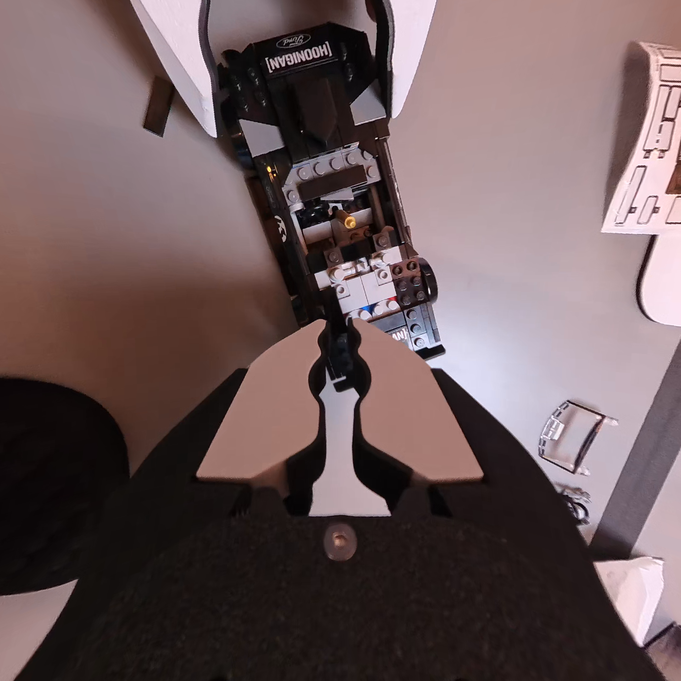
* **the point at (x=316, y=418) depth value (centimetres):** 8
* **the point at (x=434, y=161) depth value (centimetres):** 16
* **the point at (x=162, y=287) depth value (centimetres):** 16
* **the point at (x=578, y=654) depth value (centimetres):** 4
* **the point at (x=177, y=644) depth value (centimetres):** 4
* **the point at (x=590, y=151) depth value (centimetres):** 18
